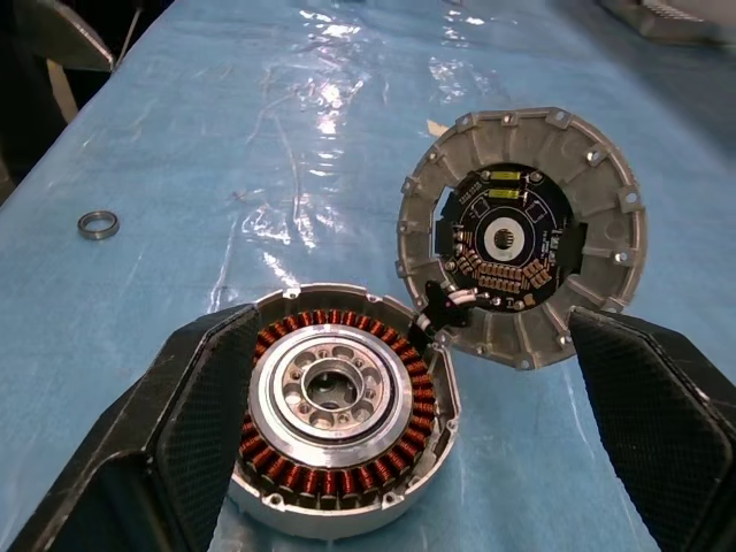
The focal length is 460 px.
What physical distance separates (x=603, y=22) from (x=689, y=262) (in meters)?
0.57

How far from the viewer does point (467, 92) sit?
437 mm

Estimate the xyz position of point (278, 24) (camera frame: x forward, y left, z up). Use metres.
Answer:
(0.506, 0.095, 0.287)

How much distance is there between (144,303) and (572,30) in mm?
685

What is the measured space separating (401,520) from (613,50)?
0.66 metres

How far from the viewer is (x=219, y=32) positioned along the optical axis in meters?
0.47

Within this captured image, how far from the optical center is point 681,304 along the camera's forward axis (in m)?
0.26

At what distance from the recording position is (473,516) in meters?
0.17

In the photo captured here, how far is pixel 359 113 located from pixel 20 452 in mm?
324

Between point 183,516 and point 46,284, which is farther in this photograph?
point 46,284

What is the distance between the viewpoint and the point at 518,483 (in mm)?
176

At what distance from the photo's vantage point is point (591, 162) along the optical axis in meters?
0.14

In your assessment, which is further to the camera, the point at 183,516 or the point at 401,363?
the point at 401,363

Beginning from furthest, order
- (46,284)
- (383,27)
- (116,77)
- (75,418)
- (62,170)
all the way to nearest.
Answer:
(383,27)
(116,77)
(62,170)
(46,284)
(75,418)

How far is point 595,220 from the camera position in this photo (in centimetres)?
14.1

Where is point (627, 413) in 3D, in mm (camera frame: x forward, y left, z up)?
(80, -47, -24)

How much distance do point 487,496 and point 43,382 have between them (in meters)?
0.18

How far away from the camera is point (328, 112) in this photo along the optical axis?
1.236 ft

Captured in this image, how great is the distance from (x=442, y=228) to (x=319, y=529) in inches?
4.57

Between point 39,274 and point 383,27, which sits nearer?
point 39,274

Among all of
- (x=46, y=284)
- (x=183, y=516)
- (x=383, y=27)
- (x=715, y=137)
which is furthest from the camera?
(x=383, y=27)

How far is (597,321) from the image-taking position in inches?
3.52

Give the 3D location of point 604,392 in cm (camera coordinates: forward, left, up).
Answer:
(8.8, -4.7, -2.2)
